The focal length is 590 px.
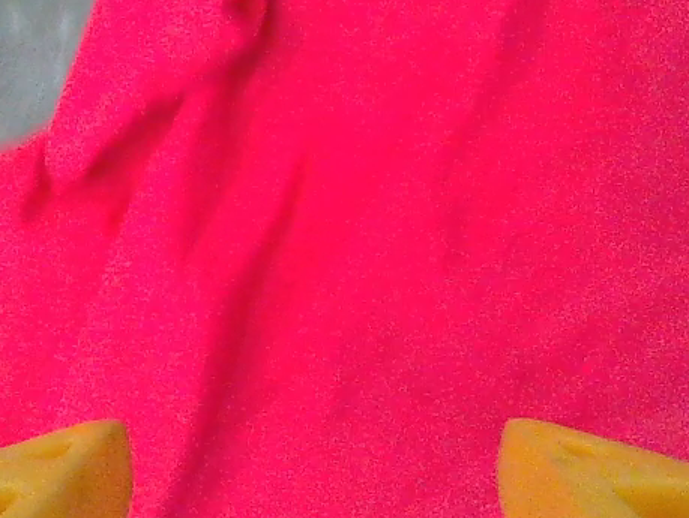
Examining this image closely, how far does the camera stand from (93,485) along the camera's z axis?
79 mm

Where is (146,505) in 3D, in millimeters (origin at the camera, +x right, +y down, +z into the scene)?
(-75, 92, 221)

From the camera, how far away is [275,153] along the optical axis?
0.629 feet

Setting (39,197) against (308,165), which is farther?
(39,197)

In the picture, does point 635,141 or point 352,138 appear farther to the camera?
point 352,138

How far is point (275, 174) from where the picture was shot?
0.192 metres

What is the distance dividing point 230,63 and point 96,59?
0.164ft

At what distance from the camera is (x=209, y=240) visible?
199mm

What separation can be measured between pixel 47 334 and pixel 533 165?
7.31 inches

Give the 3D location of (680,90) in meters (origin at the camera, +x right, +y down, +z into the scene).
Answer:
(0.088, -0.044, 0.156)

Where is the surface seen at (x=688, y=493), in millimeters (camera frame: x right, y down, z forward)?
(41, 28, 74)

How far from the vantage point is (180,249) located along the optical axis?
200 millimetres

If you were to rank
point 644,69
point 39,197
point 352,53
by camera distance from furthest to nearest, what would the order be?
point 39,197 > point 352,53 > point 644,69

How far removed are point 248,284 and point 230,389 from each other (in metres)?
0.038

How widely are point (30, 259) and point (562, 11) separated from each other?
203mm

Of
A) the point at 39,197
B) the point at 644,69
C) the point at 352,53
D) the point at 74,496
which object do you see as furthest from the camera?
the point at 39,197

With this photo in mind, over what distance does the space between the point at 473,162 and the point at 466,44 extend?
1.36 inches

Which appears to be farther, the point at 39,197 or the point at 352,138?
the point at 39,197

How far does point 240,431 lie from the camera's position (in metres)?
0.206

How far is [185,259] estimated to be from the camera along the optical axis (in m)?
0.200

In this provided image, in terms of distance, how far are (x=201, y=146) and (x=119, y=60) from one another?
42mm

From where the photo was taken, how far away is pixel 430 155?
0.176m

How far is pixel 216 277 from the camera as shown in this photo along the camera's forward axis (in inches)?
7.80
